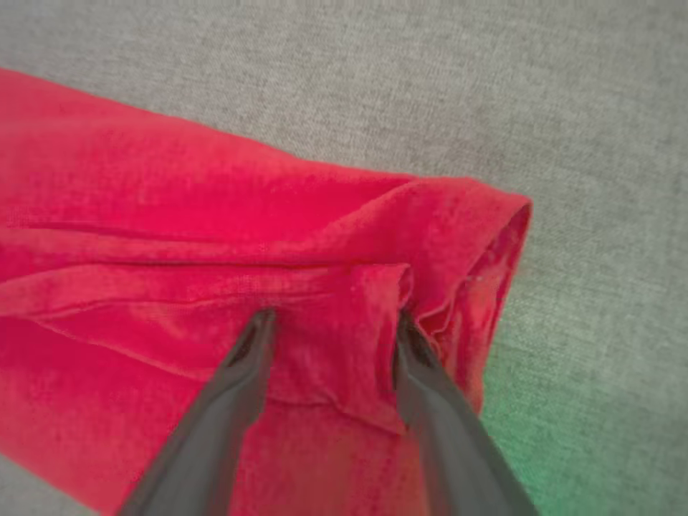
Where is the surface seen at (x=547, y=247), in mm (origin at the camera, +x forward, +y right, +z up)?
(105, 59, 3)

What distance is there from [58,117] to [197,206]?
6.6 cm

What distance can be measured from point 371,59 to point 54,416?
0.155 m

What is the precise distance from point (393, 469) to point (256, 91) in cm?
12.5

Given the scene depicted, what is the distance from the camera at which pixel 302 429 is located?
103 millimetres

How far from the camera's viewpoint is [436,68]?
116 millimetres

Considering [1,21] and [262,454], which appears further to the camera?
[1,21]

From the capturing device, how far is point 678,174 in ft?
0.350

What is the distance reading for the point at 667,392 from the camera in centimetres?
9.7

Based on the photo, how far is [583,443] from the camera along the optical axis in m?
0.097

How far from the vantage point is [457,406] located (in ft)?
0.241

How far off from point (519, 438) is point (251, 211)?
10.0 centimetres

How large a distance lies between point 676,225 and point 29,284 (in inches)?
7.67

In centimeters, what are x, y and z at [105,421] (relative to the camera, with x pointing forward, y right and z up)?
(10.6, -7.4, -5.1)

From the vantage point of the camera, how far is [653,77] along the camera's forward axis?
0.370ft

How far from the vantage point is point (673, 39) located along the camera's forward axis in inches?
4.54

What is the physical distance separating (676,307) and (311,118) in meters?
0.120

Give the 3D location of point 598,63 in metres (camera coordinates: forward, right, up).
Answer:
(0.114, 0.081, 0.062)

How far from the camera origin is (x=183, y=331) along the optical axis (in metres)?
0.104

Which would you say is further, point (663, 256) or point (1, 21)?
point (1, 21)
